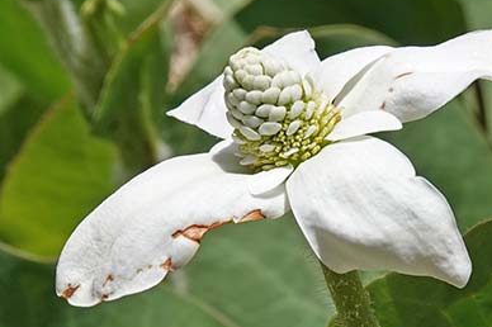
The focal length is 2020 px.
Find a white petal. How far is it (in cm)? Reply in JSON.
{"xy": [155, 227], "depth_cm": 15.0}
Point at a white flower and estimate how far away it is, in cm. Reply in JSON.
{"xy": [299, 164], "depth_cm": 15.4}
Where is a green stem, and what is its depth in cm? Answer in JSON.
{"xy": [72, 44], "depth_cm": 23.2}
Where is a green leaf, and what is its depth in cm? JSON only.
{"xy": [448, 311], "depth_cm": 16.6}
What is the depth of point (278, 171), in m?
0.153
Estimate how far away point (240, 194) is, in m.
0.151
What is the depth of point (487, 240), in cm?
16.3
